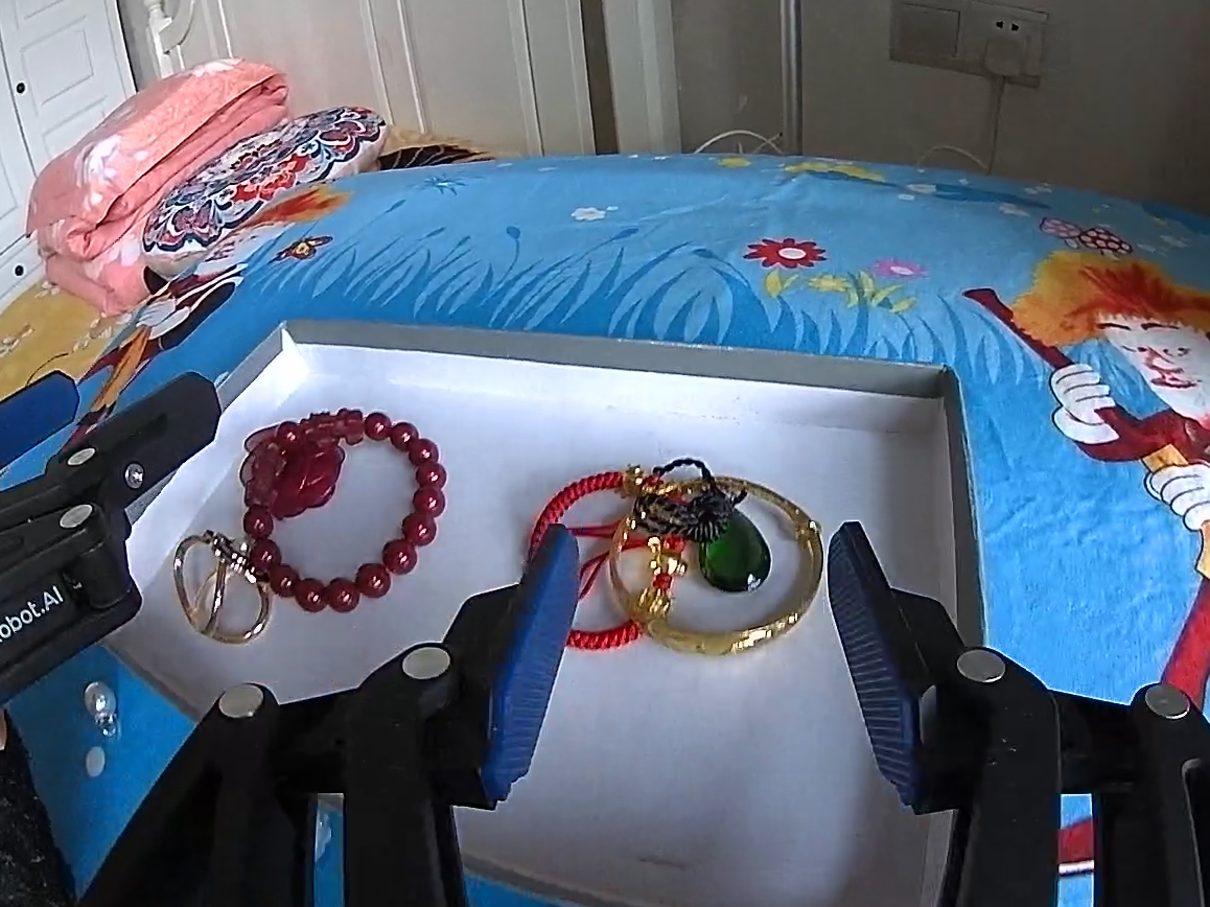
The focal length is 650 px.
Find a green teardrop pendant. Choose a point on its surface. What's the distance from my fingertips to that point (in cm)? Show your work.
Where the fingertips would meet: at (707, 562), depth ≈ 12.9 cm
Green teardrop pendant: at (733, 554), depth ≈ 17.8 cm
Forward = object depth − fingertip depth = 17.8 − 12.9 = 4.9 cm
Right of the fingertips ≈ 0.7 cm
Down from the fingertips ≈ 1.1 cm
Total distance = √(forward² + right² + down²) = √(4.9² + 0.7² + 1.1²) = 5.1 cm
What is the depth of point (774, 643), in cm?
16.7
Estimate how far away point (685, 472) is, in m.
0.213
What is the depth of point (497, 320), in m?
0.304
